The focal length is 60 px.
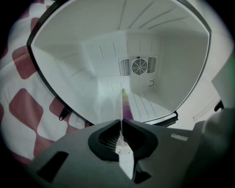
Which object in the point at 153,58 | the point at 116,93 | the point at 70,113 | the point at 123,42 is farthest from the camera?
the point at 116,93

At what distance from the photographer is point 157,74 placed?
29.5cm

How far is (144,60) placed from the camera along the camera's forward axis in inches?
9.60

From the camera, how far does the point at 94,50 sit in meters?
0.202

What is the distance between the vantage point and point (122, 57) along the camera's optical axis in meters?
0.233

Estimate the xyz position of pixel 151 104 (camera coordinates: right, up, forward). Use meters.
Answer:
(0.189, -0.064, 0.293)

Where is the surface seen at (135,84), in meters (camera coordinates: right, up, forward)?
(0.108, 0.057, 0.345)

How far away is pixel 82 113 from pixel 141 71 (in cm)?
33.6

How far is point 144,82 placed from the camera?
1.098 feet

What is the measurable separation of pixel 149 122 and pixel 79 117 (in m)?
0.324

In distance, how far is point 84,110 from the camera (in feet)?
0.601

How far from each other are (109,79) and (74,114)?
244mm

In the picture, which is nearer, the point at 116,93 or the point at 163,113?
the point at 163,113

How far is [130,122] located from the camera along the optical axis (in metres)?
0.088

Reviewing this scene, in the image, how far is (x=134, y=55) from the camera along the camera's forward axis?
0.745ft

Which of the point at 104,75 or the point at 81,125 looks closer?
the point at 81,125

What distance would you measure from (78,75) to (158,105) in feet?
1.358
